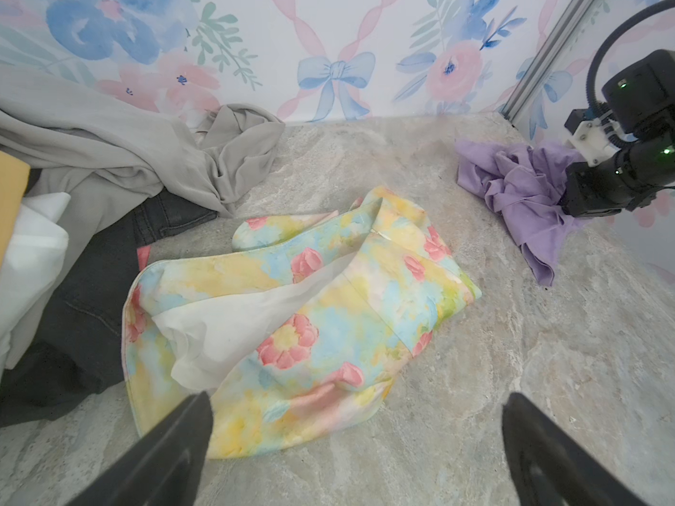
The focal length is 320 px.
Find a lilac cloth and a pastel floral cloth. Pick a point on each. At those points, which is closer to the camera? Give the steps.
Lilac cloth: at (517, 176), depth: about 52.4 cm
Pastel floral cloth: at (313, 381), depth: about 26.3 cm
Compare the depths: 26.3 < 52.4
Answer: pastel floral cloth
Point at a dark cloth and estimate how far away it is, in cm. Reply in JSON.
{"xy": [68, 367], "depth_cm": 24.9}
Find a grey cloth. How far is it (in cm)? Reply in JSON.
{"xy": [106, 150], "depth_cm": 27.4}
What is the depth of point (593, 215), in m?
0.45
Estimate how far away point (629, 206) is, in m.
0.43
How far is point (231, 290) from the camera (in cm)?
30.3
